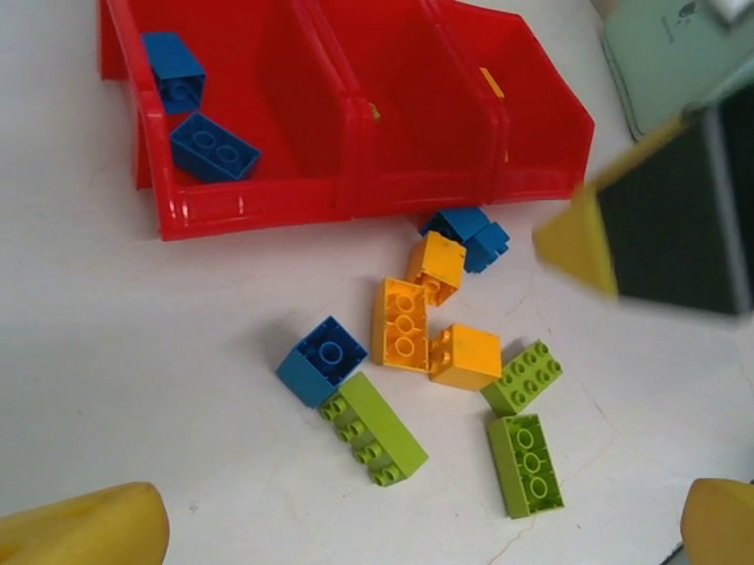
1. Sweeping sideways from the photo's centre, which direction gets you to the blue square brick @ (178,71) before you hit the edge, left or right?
left
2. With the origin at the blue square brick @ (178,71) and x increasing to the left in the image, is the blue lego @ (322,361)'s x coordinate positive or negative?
negative
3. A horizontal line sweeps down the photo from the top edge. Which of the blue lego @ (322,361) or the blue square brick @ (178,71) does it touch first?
the blue square brick
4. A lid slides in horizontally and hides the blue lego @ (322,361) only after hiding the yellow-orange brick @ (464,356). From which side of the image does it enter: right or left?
right
